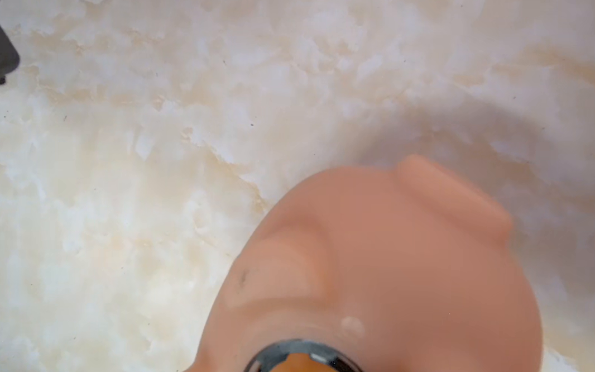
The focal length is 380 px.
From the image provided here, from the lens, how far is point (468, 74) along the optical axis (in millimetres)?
192

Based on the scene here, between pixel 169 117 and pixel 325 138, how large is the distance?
3.92 inches

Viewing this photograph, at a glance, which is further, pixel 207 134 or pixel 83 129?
pixel 83 129

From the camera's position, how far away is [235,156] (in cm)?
21.9

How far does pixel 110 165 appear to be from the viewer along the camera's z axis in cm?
24.3

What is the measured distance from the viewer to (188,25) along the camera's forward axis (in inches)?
9.53

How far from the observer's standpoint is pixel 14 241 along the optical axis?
0.256 metres

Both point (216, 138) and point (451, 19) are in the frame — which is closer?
point (451, 19)

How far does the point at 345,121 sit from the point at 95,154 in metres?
0.164

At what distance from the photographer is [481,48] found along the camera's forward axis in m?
0.192

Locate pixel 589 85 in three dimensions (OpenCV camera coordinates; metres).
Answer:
(0.132, -0.041, 0.176)

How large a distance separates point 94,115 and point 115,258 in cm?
8.9

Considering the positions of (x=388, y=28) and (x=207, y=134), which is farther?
(x=207, y=134)

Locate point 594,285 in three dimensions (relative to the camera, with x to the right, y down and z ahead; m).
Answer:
(0.130, 0.041, 0.162)

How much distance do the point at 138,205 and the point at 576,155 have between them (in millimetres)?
234

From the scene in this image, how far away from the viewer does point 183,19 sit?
24.4 cm

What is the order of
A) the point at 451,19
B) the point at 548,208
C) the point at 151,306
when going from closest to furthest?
the point at 548,208 < the point at 451,19 < the point at 151,306

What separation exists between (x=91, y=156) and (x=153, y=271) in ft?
0.281

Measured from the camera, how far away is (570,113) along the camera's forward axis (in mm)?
176

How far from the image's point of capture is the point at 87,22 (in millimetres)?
266

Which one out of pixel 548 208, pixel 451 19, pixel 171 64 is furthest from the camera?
pixel 171 64

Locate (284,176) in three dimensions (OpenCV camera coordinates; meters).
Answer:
(-0.008, -0.004, 0.209)

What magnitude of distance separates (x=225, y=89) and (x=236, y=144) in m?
0.032
